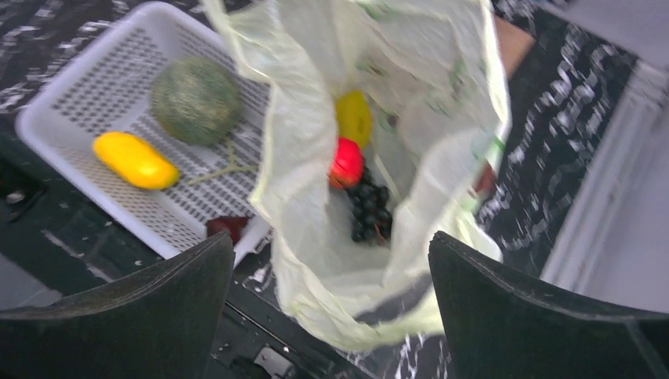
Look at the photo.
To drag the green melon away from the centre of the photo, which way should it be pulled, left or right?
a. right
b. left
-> b
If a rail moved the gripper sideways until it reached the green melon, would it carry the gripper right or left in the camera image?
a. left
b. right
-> a
